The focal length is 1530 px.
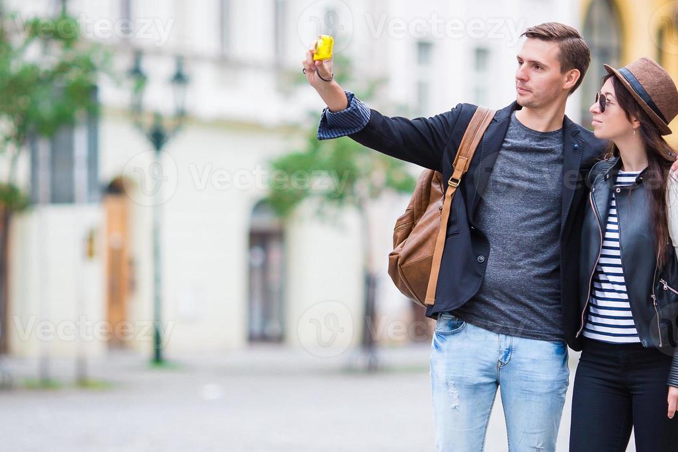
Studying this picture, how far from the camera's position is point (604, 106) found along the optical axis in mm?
5012

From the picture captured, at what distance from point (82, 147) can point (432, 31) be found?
13100 millimetres

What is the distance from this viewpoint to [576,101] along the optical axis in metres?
36.6

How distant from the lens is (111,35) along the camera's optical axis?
26.1 m

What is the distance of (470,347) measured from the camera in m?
4.95

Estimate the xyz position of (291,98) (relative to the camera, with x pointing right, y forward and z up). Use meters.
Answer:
(-0.91, 29.16, 2.42)

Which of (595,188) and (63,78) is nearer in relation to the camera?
(595,188)

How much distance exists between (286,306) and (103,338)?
519 centimetres

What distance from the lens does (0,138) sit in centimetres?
1770

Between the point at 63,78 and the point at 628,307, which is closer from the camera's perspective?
the point at 628,307

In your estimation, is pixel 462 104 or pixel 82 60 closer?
pixel 462 104

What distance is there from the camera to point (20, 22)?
17588mm

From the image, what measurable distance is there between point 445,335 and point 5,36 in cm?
1356

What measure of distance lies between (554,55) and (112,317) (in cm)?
2300

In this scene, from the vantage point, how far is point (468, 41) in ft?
112

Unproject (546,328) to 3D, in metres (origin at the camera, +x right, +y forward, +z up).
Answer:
(0.67, 4.93, -0.33)

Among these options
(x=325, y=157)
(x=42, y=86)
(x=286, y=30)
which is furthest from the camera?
(x=286, y=30)

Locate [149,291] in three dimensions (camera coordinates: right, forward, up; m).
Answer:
(-3.33, 27.12, -1.15)

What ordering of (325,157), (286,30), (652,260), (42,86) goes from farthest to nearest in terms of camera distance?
1. (286,30)
2. (325,157)
3. (42,86)
4. (652,260)

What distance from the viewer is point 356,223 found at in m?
31.9

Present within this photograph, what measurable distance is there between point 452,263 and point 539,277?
28 centimetres

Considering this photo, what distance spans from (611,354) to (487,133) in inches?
32.4

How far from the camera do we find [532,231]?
4919mm
